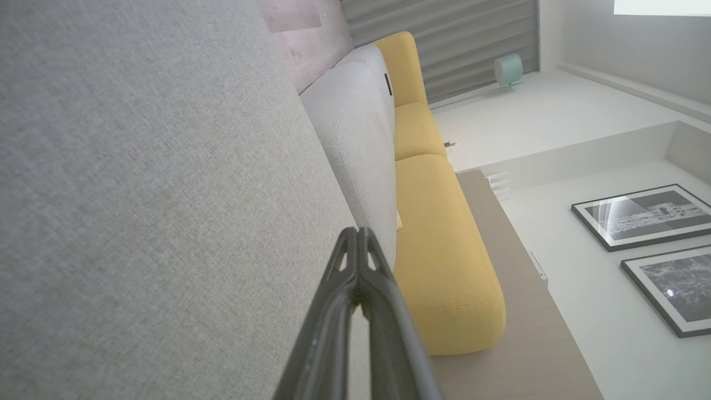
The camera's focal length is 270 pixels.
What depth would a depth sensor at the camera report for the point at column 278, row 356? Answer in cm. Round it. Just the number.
20
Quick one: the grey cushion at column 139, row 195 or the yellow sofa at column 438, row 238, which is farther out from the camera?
yellow sofa
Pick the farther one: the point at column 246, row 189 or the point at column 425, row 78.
point at column 425, row 78
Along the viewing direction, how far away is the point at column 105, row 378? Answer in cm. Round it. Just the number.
11
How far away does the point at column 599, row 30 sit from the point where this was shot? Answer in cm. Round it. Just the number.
248
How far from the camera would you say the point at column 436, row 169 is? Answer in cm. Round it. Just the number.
153
